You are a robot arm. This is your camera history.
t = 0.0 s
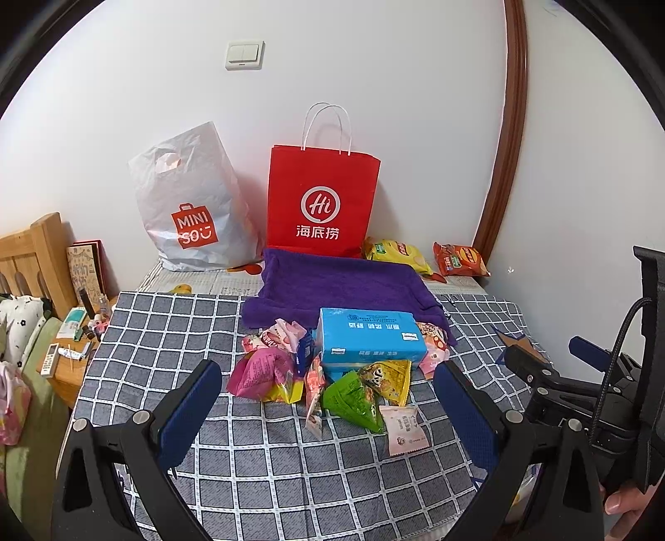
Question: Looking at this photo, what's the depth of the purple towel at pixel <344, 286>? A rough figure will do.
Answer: Depth: 55cm.

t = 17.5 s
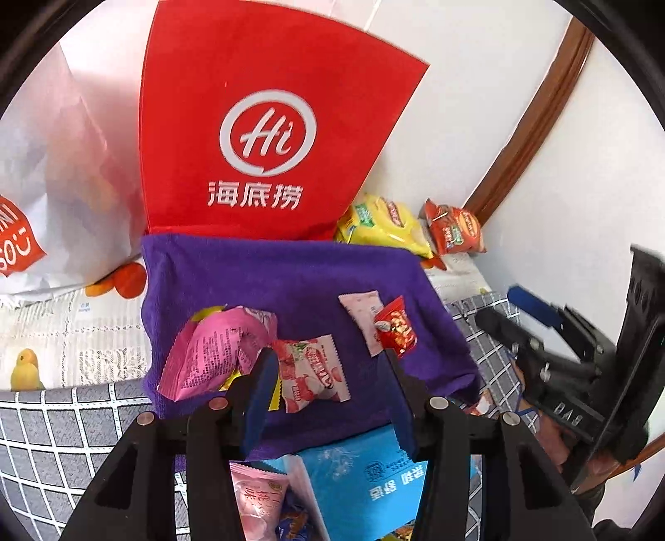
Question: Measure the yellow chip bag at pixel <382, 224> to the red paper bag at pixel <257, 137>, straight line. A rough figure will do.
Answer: My estimate is 24cm.

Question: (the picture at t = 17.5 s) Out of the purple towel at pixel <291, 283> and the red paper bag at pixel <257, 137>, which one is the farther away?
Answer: The purple towel is deeper.

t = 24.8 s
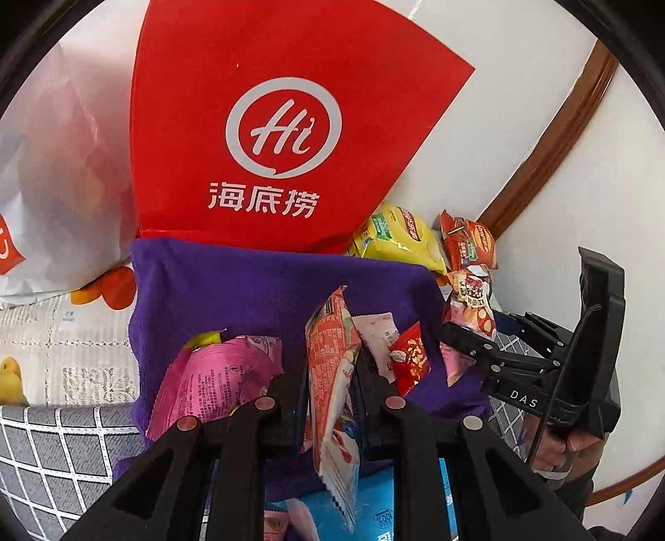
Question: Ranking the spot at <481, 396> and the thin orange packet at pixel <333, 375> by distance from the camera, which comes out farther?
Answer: The spot at <481, 396> is the farther one.

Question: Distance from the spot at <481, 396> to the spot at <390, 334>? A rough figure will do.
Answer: Around 14cm, point to point.

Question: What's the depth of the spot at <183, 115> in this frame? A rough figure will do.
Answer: I'd say 12cm.

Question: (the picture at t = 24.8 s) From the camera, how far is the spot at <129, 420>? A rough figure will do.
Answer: 13cm, roughly.

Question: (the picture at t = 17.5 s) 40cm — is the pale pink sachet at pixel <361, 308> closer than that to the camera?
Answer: yes

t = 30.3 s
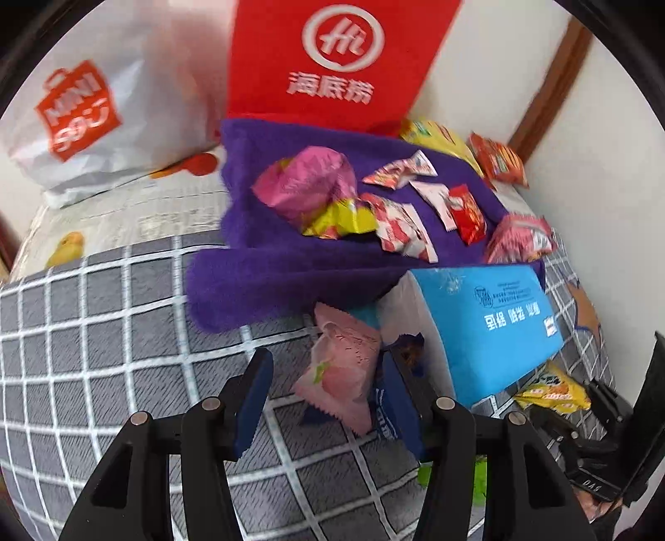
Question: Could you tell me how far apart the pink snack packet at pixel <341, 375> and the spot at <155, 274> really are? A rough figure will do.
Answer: Around 14cm.

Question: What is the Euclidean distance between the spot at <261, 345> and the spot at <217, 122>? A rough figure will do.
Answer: Somewhere around 27cm.

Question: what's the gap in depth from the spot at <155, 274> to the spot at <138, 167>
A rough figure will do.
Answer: The spot at <138, 167> is farther by 4cm.

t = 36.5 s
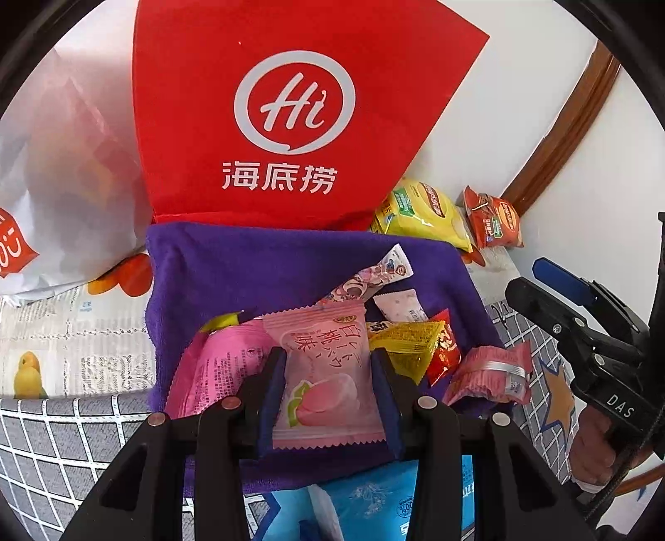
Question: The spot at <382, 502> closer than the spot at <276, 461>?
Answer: yes

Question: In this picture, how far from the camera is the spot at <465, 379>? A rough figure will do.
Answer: Its depth is about 21cm.

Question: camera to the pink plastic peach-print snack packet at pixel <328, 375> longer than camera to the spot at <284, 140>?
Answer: no

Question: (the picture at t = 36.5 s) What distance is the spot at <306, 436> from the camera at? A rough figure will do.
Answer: 9cm.

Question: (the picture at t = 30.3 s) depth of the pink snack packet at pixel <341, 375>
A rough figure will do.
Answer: Approximately 13cm.

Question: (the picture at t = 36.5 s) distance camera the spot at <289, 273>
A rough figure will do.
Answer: The spot at <289, 273> sits about 24cm away.

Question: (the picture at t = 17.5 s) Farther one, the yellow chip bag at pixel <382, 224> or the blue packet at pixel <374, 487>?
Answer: The yellow chip bag, it's more distant.

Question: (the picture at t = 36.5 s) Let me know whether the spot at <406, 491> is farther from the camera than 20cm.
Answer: no

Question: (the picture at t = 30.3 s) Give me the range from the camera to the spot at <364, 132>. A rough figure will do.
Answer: Maybe 28cm.

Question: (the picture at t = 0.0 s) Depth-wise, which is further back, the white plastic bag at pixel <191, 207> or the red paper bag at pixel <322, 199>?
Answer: Looks like the red paper bag.

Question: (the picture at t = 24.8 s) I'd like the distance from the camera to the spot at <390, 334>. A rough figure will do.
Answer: Looks like 26cm.

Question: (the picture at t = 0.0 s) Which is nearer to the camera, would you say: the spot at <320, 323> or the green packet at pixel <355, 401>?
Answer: The green packet at pixel <355, 401> is closest.

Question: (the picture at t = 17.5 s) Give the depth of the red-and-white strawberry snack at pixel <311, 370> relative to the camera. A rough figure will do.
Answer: It's about 21cm away.

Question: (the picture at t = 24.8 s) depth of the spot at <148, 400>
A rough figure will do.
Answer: The depth is 13cm.

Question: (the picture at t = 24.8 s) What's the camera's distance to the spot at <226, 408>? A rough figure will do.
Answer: I'd say 13cm.

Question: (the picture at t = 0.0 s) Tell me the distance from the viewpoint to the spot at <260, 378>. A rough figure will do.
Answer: 28cm.

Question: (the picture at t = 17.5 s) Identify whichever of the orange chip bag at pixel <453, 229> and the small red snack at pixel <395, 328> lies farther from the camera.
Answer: The orange chip bag is more distant.

